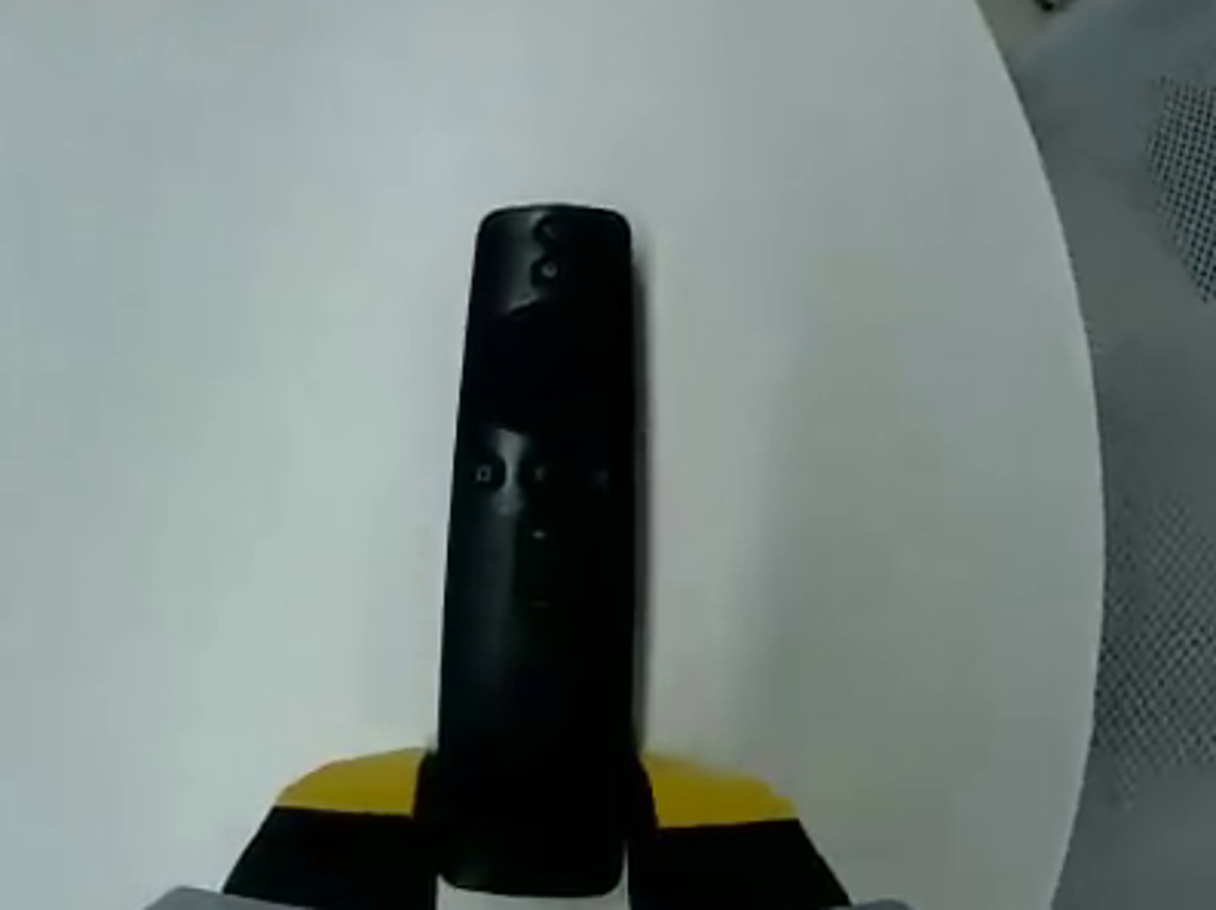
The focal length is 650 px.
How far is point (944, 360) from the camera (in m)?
0.15
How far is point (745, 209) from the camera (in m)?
0.16
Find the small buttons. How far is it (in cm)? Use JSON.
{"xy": [537, 473], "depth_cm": 11.7}
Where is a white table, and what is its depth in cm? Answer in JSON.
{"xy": [78, 442], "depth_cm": 14.8}
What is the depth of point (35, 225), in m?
0.18
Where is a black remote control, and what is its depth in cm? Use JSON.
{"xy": [543, 534], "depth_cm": 11.5}
